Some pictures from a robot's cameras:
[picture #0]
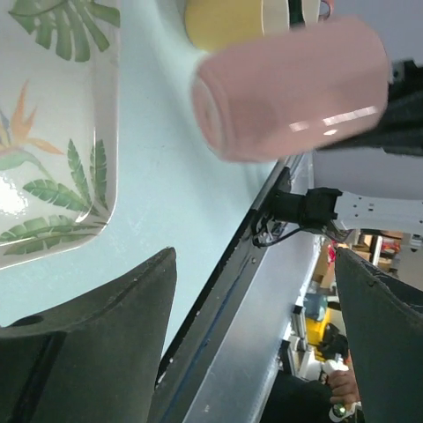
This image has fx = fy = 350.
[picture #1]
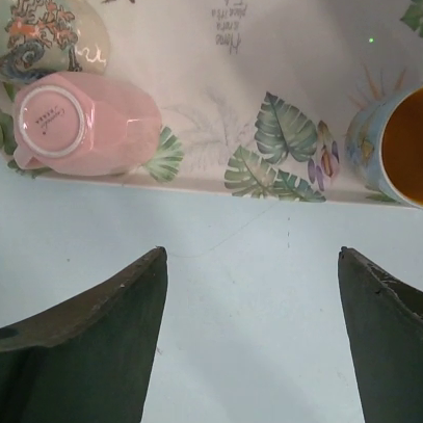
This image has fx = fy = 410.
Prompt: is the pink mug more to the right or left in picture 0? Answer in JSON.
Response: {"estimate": "right"}

